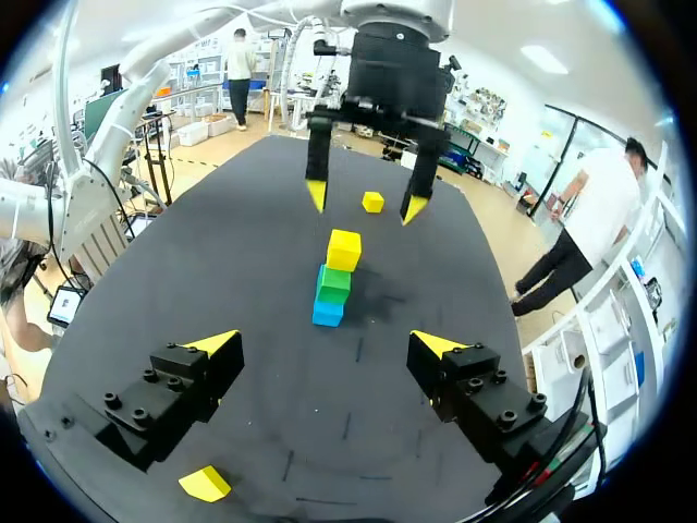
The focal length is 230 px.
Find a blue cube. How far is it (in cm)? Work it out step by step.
Location: (328, 315)
Edge pixels: (314, 311), (341, 317)
Size in pixels = √((341 − 314)² + (317 − 311)²) = 28 px
True size ≈ 3.0 cm
Distance from the camera = focal length × true size / size in pixels = 230 × 3.0 / 28 = 24.6 cm
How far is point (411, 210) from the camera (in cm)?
23.1
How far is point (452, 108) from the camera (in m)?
2.86
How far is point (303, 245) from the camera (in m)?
0.35
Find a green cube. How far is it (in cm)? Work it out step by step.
Location: (332, 282)
Edge pixels: (317, 282), (350, 288)
Size in pixels = √((350 − 317)² + (288 − 282)²) = 34 px
True size ≈ 3.5 cm
Distance from the camera = focal length × true size / size in pixels = 230 × 3.5 / 34 = 23.7 cm
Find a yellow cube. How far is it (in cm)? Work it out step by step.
Location: (344, 244)
Edge pixels: (341, 269), (347, 231)
Size in pixels = √((347 − 341)² + (269 − 231)²) = 38 px
True size ≈ 4.0 cm
Distance from the camera = focal length × true size / size in pixels = 230 × 4.0 / 38 = 24.2 cm
